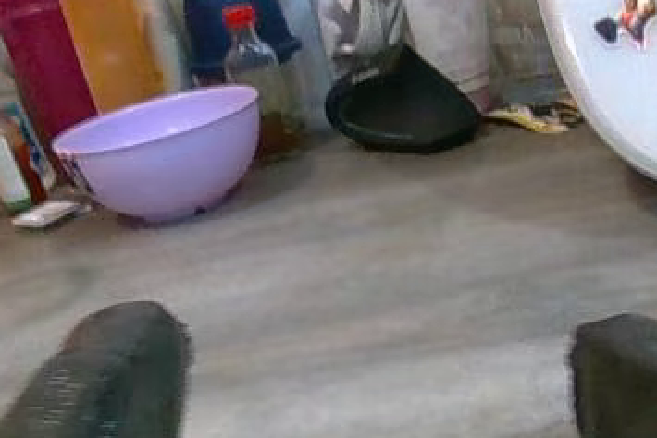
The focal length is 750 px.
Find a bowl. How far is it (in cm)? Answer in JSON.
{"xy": [165, 158], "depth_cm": 46.3}
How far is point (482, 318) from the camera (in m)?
0.297
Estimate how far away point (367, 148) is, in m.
0.556
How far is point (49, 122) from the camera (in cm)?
60.5
